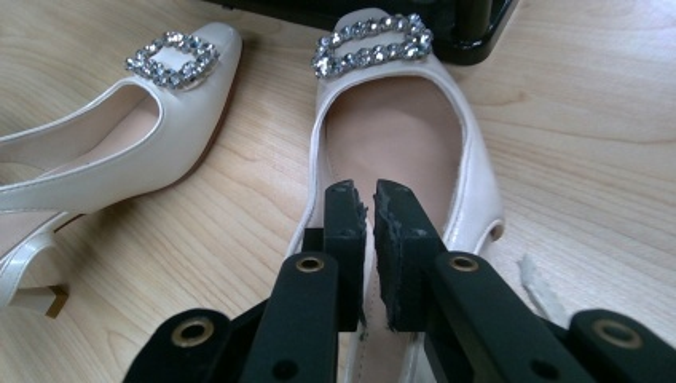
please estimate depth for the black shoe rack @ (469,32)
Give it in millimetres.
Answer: approximately 179 millimeters
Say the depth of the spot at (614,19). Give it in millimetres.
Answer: approximately 178 millimeters
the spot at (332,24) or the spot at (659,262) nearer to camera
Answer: the spot at (659,262)
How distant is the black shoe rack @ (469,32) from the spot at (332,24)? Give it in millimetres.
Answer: approximately 89 millimeters
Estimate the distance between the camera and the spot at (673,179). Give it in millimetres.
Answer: approximately 145 millimeters
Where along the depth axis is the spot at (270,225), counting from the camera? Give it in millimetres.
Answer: approximately 192 millimeters
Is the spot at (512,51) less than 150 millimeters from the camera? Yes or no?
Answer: no
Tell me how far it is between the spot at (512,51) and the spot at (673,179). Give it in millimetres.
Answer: approximately 95 millimeters
